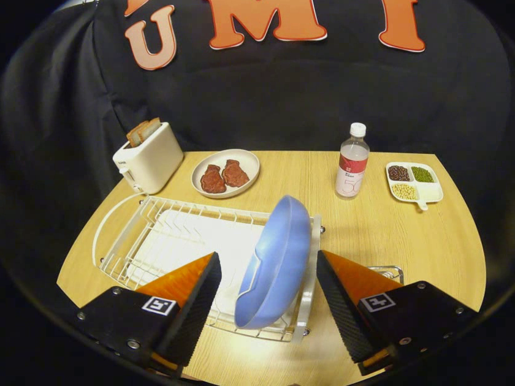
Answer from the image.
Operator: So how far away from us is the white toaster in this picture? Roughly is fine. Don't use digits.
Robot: Forty-seven centimetres
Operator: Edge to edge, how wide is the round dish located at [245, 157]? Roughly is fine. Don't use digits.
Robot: Nineteen centimetres
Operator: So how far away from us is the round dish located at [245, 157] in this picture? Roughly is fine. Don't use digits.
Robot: Fifty-nine centimetres
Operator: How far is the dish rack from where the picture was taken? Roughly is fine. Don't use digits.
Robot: Forty centimetres
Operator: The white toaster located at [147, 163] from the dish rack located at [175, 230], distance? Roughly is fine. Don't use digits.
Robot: Twenty-two centimetres
